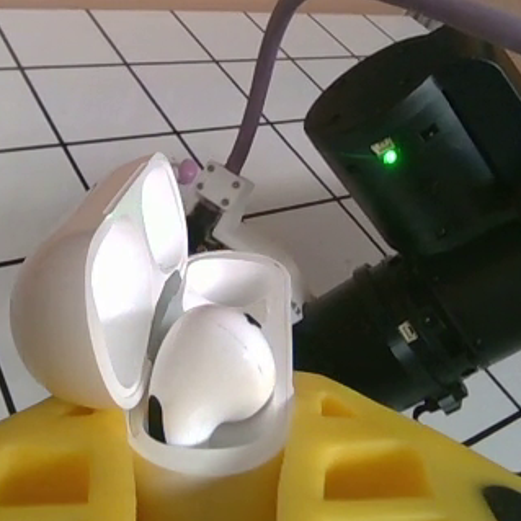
### Looking at this photo, what's the depth of the charging case? I need it in meters.
0.076 metres

### Teleop here, how wide is the white earbud so I can set the jaws? I need it in meters.
0.015 metres

### Checking: how far is the white earbud from my camera right now? I need it in meters.
0.077 metres

